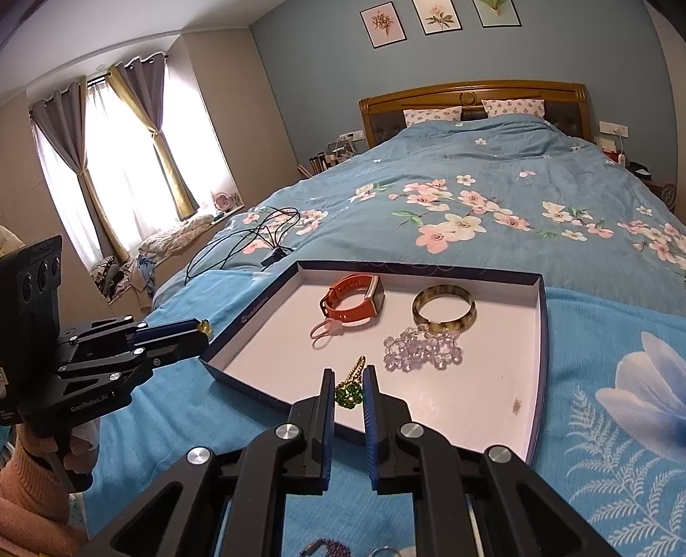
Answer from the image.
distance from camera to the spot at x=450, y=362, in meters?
around 0.213 m
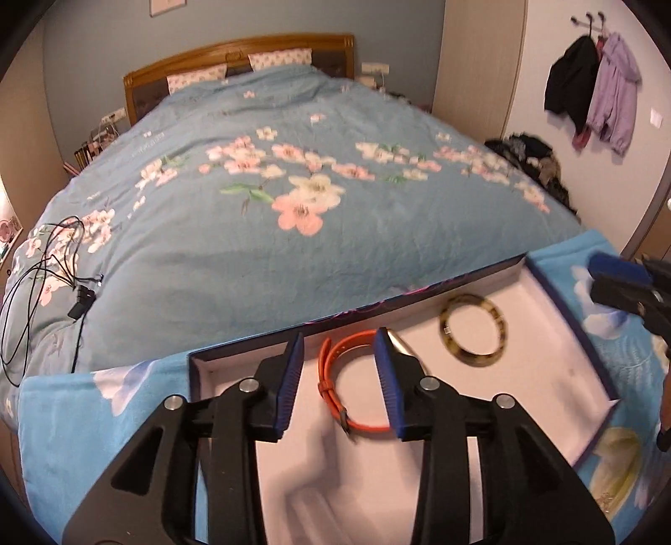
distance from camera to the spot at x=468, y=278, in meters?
around 0.193 m
